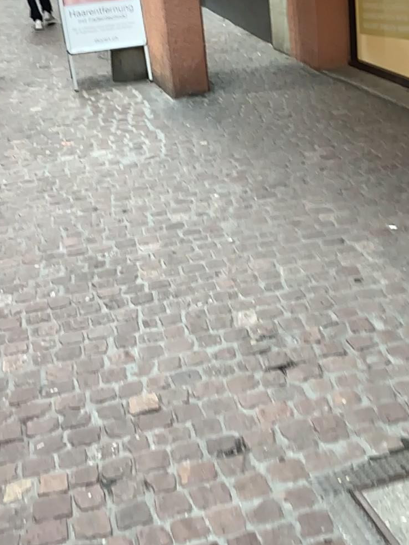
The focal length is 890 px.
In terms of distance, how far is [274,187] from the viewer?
447cm

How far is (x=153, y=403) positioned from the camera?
9.34ft

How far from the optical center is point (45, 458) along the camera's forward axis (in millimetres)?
2645

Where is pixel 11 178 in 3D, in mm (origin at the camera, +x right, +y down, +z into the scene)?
(-1068, -523, 4982)

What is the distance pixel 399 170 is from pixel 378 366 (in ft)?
6.14

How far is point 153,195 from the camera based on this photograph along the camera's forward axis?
453 cm

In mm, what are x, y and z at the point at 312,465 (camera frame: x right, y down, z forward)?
(299, 536, 2473)

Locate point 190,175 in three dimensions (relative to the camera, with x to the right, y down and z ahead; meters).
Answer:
(-0.07, -0.53, 4.76)

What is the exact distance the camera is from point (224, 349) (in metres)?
3.10

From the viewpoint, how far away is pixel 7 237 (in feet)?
13.9

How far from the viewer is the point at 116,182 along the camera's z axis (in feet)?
15.6

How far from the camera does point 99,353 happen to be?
317cm

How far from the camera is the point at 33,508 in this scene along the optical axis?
96.2 inches
